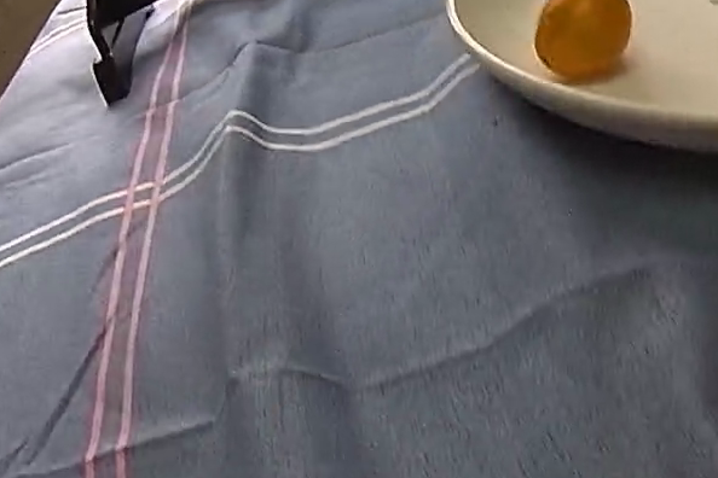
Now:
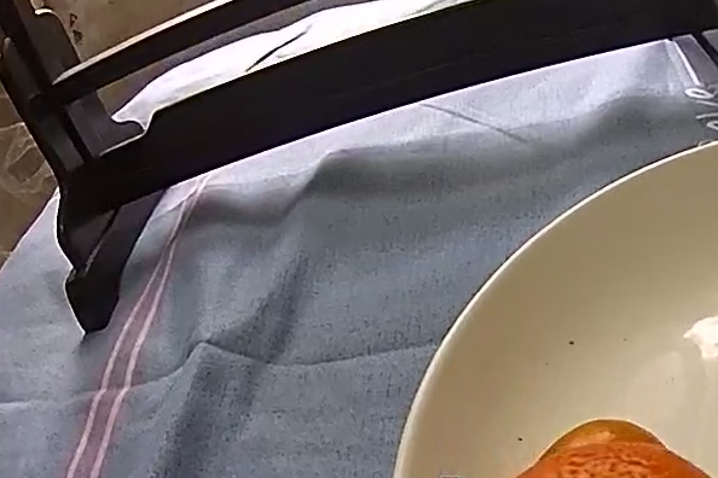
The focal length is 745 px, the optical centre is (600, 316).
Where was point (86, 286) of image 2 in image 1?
[112, 63]
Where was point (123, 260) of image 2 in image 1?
[132, 54]
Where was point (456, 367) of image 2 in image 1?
out of view
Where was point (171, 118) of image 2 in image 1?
out of view
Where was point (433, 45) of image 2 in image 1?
out of view
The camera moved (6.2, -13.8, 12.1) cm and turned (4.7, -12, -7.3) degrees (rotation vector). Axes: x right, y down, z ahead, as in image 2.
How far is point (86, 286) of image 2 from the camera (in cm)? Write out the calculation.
Same point in image 1: (112, 63)
Lens distortion: too large to triangulate
Depth ~ 30.9 cm
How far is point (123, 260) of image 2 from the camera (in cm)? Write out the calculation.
Same point in image 1: (132, 54)
Lens distortion: too large to triangulate
Depth ~ 34.4 cm
